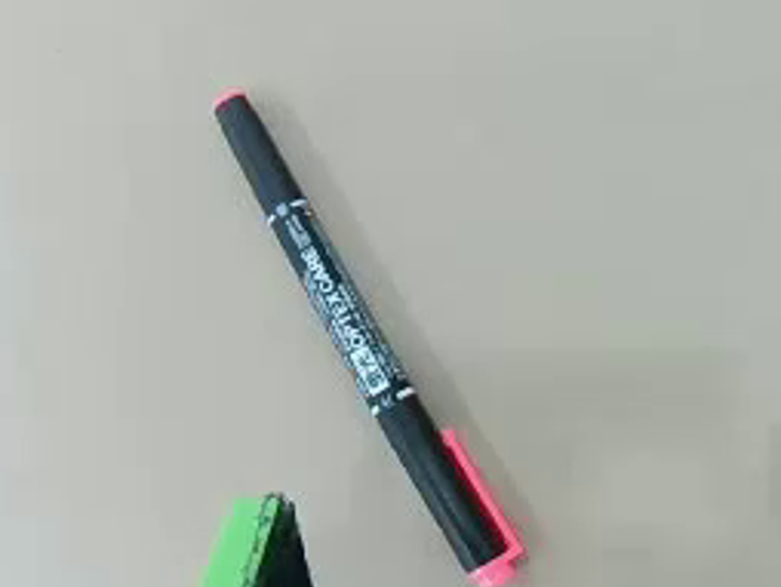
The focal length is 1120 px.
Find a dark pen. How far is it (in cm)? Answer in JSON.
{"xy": [487, 548], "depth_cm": 23.8}
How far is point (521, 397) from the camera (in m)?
0.249
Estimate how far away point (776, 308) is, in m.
0.242
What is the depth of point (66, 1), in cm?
28.2
